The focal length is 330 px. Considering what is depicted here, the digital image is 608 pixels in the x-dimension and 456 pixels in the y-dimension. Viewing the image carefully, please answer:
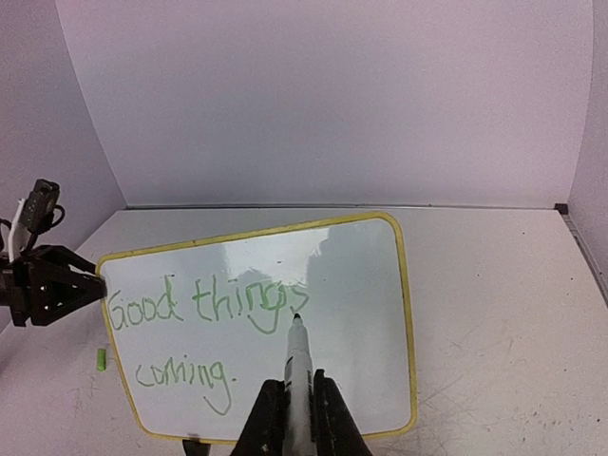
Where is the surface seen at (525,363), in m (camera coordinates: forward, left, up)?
(0.299, -0.273, -0.161)

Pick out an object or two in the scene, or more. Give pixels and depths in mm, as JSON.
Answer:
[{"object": "marker", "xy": [298, 361], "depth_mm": 106}]

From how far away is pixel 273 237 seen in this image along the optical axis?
264 millimetres

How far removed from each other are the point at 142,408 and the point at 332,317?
231 millimetres

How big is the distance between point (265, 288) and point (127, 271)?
135 millimetres

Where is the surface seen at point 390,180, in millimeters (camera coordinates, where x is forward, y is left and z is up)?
(629, -190, 93)

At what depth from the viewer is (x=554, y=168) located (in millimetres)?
495

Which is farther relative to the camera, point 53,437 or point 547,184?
point 547,184

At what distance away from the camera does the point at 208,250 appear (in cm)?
27.0

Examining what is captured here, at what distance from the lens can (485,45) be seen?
1.383ft

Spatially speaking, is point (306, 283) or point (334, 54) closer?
point (306, 283)

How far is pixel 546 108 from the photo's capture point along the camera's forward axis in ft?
1.444

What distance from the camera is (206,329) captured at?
27.7 cm

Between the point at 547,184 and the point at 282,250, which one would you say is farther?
the point at 547,184

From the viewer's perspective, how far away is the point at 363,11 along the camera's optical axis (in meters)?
0.456

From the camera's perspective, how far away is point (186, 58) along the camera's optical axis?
0.592m

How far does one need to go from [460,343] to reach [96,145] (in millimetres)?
967

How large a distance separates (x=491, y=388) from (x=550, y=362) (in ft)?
0.291
